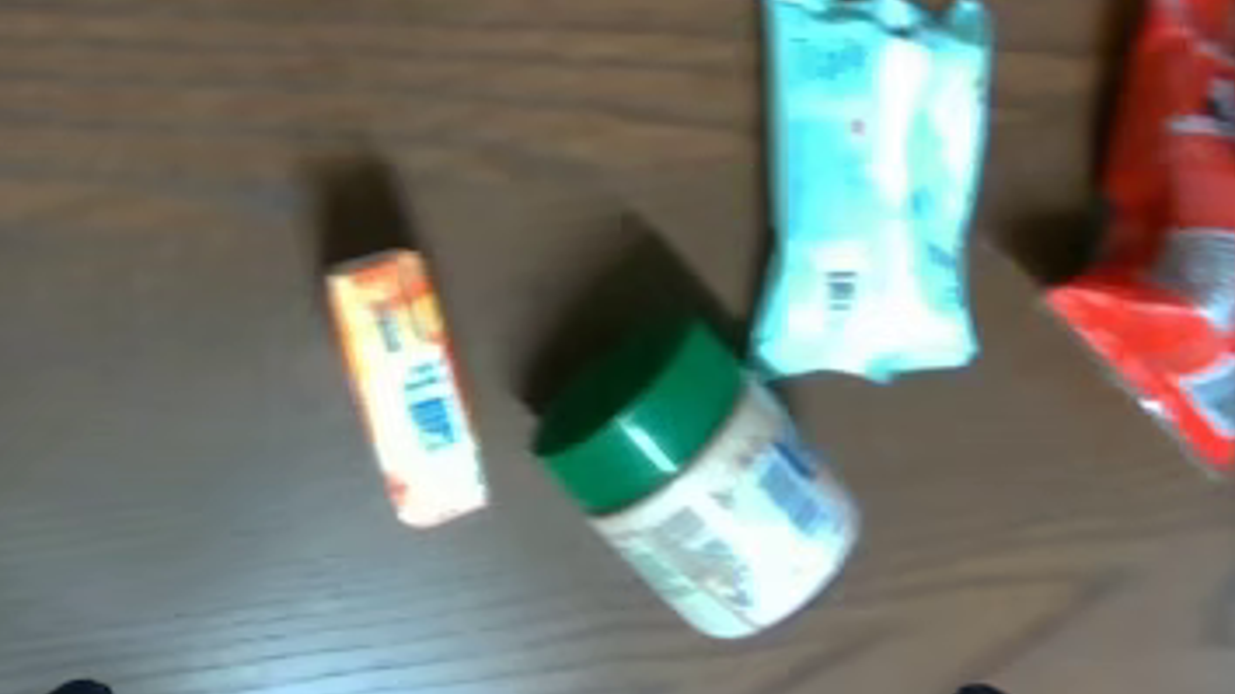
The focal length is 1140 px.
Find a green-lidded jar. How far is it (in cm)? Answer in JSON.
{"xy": [668, 444], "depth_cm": 31.7}
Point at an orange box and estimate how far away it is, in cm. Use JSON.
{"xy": [388, 322], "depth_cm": 30.7}
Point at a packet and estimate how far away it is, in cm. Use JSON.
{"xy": [877, 68], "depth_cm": 36.9}
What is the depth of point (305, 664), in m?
0.363
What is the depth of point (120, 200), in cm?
33.6
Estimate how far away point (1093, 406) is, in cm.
43.1
